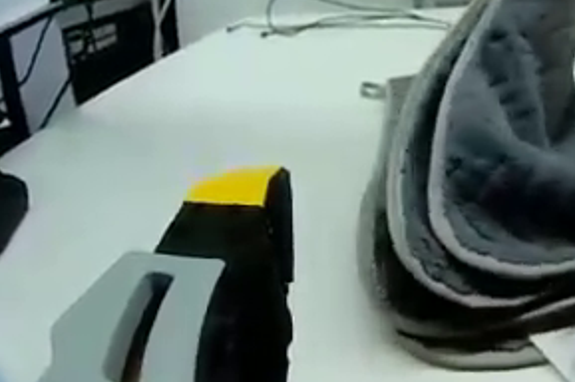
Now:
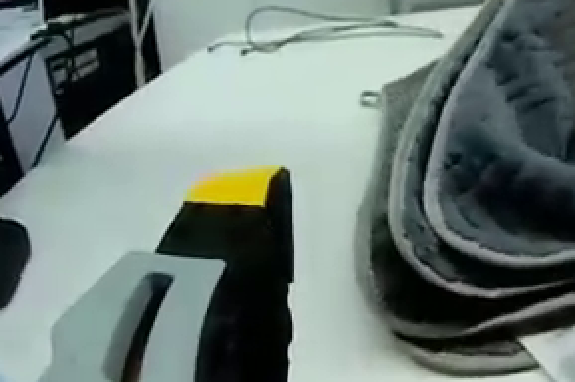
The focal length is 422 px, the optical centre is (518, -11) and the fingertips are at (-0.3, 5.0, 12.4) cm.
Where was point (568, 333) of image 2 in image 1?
out of view
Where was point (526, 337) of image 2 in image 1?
[536, 335]
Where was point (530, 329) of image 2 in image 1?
[539, 327]
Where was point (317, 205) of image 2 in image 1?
[320, 199]
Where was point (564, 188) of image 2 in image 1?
out of view
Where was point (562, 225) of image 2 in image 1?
out of view
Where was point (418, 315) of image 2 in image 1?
[422, 313]
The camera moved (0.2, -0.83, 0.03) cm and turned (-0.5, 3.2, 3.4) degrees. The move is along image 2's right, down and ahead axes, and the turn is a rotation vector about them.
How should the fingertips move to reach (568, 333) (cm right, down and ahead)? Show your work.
Same point in image 1: out of view, so can't triangulate
Estimated depth ≈ 13.0 cm
Right of the camera ≈ 2.1 cm
Down from the camera ≈ 14.2 cm
From the fingertips = (right, down, depth) − fingertips = (2.1, 14.2, 13.0) − (-0.3, 5.0, 12.4) = (2.4, 9.2, 0.6) cm
Between the fingers? no
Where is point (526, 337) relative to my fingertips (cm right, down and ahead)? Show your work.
Same point in image 1: (536, 335)
Lens distortion: too large to triangulate
Estimated depth ≈ 12.9 cm
Right of the camera ≈ 0.3 cm
Down from the camera ≈ 14.2 cm
From the fingertips = (right, down, depth) − fingertips = (0.3, 14.2, 12.9) − (-0.3, 5.0, 12.4) = (0.6, 9.2, 0.5) cm
Between the fingers? no
